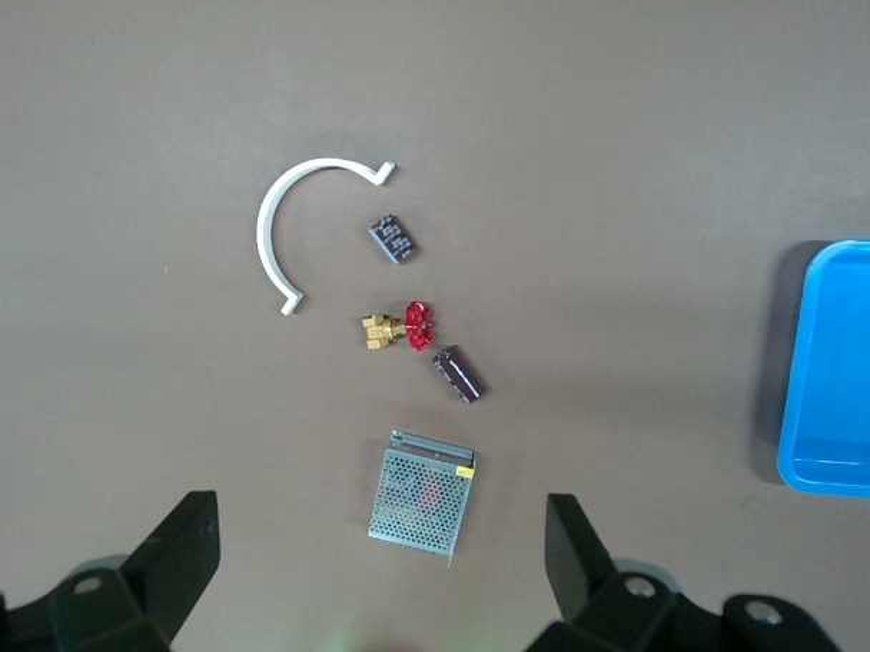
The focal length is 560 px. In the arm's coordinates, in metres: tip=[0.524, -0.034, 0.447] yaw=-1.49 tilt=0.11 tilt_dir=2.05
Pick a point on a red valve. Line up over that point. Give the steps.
Red valve: pixel (419, 323)
Going straight down, the gripper lands at: (448, 317)
Error right in the image ≈ -0.028 m
Error up in the image ≈ -0.001 m
Image right, in the arm's axes = (cos(yaw), sin(yaw)) = (cos(-1.49), sin(-1.49)) = (0.081, -0.997)
Image up, in the arm's axes = (-sin(yaw), cos(yaw)) = (0.997, 0.081)
Move = error right × image right + error up × image up = -0.028 × (0.081, -0.997) + (-0.001) × (0.997, 0.081) = (-0.003, 0.028) m
Goal = tip + move = (0.524, -0.034) + (-0.003, 0.028) = (0.521, -0.006) m
Distance to move = √((-0.003)² + 0.028²) = 0.028 m
Already lined up (within 0.02 m)? 0.028 ≥ 0.02, so no
